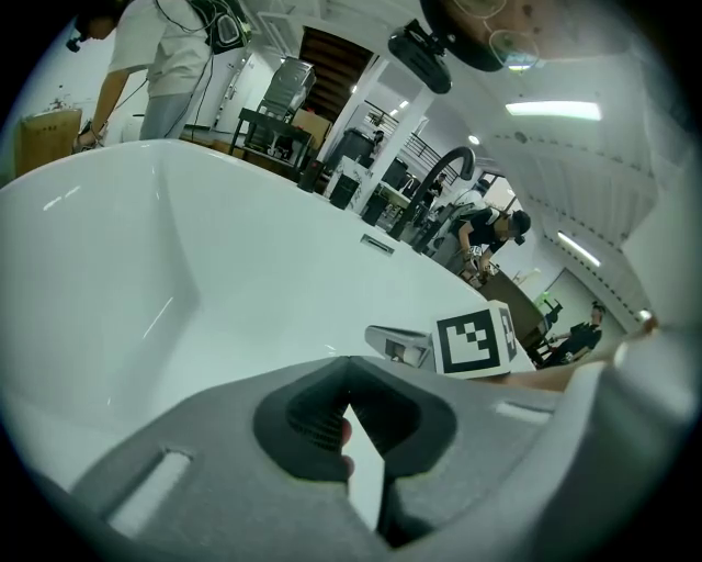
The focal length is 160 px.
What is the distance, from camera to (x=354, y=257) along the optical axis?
48.5 cm

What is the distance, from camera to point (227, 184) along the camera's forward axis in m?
0.33

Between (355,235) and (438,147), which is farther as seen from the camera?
(438,147)

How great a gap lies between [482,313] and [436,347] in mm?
53

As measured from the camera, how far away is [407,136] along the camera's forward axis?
2072mm

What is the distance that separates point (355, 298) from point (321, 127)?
8.927 ft

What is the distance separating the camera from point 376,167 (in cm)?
235.2

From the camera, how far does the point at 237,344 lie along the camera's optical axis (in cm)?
46.8

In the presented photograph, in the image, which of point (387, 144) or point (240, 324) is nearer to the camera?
point (240, 324)

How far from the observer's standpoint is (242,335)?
485 millimetres

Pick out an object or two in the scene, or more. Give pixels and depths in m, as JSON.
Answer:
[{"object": "dark curved faucet", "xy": [441, 166], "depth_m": 0.363}]

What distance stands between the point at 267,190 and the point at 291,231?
12.1 cm

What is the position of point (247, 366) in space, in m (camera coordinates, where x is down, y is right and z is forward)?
(0.280, -0.338, 0.452)

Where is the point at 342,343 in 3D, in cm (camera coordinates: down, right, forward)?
(24.7, -3.4, 62.3)

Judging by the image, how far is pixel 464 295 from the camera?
0.65m

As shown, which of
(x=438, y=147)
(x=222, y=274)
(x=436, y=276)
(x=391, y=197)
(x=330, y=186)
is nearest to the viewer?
(x=222, y=274)

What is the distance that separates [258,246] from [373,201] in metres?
0.35

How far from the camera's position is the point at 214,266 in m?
0.41
